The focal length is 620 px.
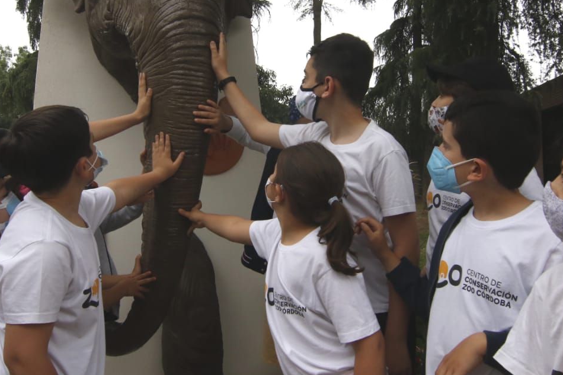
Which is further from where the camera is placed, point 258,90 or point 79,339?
point 258,90

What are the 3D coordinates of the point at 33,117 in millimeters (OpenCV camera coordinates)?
(-739, -211, 1841)

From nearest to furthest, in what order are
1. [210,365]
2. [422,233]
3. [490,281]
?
[490,281]
[210,365]
[422,233]

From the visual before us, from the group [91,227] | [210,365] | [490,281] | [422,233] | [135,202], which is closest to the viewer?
[490,281]

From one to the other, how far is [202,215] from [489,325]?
1262 mm

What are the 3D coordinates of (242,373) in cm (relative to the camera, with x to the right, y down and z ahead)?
(-26, 121, 417)

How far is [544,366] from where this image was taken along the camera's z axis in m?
1.49

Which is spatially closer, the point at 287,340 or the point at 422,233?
the point at 287,340

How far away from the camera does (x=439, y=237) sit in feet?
6.81

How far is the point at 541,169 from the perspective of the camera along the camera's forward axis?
1764 centimetres

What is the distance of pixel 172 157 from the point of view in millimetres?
2696

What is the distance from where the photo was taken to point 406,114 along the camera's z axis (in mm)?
11529

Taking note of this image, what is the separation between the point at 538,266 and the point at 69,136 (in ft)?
4.57

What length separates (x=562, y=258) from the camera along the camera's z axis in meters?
1.74

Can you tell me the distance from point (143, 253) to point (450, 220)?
1.42 metres

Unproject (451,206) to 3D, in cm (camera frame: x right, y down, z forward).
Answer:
(67, 7, 246)

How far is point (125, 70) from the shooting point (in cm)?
361

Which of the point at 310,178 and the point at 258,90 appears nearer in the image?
the point at 310,178

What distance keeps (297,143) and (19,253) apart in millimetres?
1270

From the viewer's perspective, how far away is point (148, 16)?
116 inches

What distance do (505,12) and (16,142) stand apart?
10.1m

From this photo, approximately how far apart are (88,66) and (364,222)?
2366 millimetres

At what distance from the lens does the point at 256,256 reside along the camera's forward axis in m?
2.73
